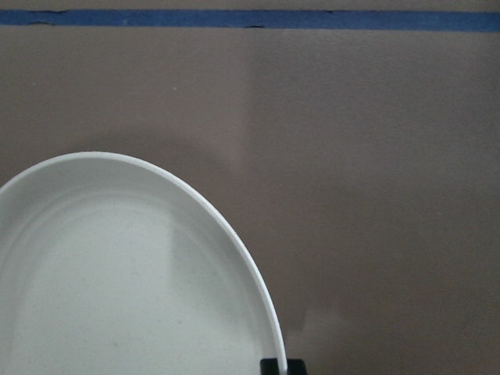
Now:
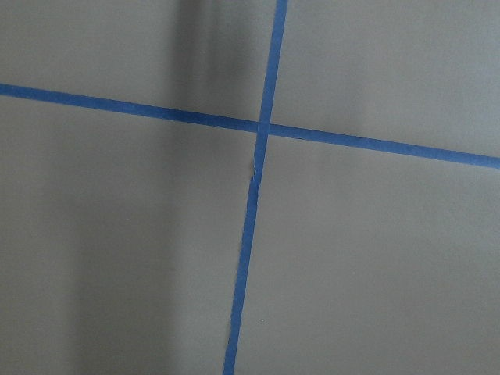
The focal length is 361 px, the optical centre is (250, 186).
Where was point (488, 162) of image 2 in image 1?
out of view
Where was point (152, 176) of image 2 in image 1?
[478, 137]
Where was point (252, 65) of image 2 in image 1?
out of view
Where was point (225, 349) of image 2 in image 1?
out of view
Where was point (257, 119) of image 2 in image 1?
out of view
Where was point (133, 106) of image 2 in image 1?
[437, 19]
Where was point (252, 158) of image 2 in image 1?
out of view
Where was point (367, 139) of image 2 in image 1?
out of view
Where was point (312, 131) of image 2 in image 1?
out of view
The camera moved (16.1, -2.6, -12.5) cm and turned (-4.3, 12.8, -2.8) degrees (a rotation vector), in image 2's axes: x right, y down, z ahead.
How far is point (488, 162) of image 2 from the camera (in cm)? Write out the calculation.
Same point in image 1: out of view, so can't triangulate
Estimated depth: about 33.9 cm
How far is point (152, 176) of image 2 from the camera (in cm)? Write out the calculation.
Same point in image 1: (478, 137)
Lens distortion: small
Corrected for the turn = (478, 137) rotated by (4.3, -12.8, 2.8) degrees = (382, 124)
Parallax in x = 382 - 152 = 230 px
Pixels from centre = 382 - 250 = 132 px
Depth = (focal length * move right - pixels from centre * move ahead) / parallax = (361 * 16.1 - 132 * (-12.5)) / 230 = (5812.1 - (-1650)) / 230 = 7462.1 / 230 = 32.4 cm
